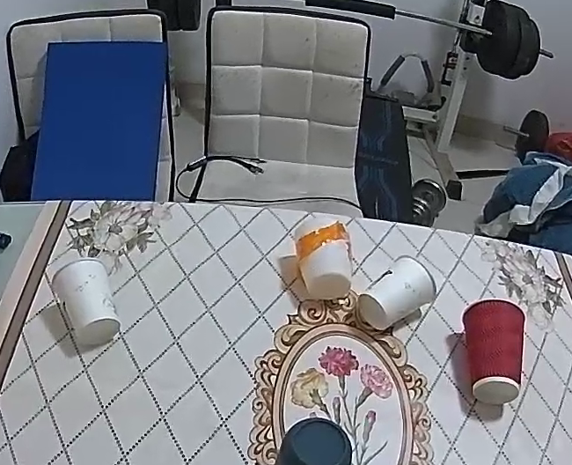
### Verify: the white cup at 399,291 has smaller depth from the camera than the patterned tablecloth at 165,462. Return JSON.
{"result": false}

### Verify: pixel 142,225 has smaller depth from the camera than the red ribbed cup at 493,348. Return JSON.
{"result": false}

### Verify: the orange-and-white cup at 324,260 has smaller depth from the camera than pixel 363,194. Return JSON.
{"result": true}

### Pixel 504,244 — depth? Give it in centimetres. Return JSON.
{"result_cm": 87.2}

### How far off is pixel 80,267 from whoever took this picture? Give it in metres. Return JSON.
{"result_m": 0.615}

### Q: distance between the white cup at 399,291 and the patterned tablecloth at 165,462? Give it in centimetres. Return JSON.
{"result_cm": 35.0}

